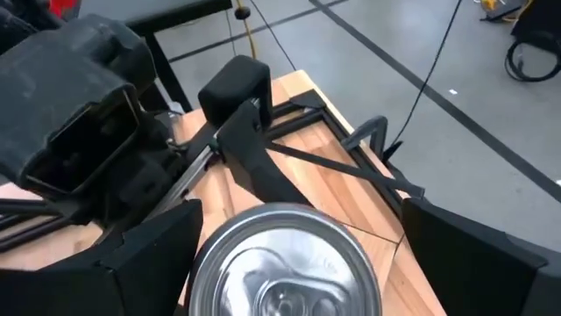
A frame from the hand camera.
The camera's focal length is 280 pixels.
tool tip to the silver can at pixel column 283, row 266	3.1cm
